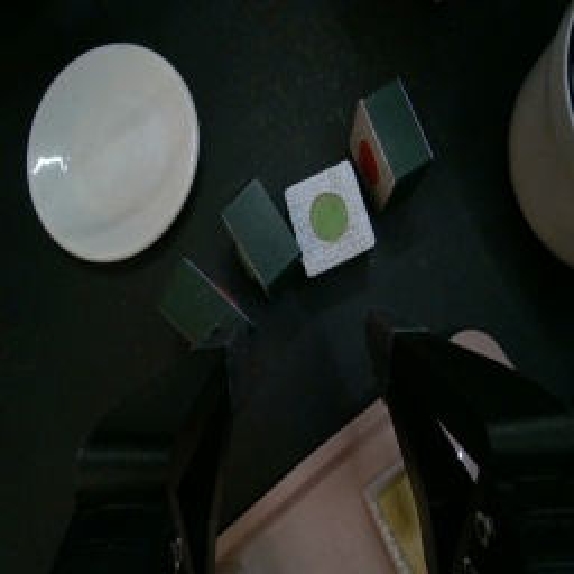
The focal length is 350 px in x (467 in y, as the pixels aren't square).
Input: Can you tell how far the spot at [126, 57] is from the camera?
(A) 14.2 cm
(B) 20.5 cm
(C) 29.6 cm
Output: B
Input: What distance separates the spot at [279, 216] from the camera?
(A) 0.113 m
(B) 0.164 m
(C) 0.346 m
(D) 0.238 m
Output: B
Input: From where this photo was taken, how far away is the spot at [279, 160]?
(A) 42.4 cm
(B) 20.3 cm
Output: B
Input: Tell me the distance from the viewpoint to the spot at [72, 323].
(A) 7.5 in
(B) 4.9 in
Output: A
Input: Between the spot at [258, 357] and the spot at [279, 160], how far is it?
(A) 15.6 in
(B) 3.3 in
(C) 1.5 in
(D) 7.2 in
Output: B
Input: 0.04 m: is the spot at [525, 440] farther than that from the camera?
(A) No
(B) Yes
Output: B
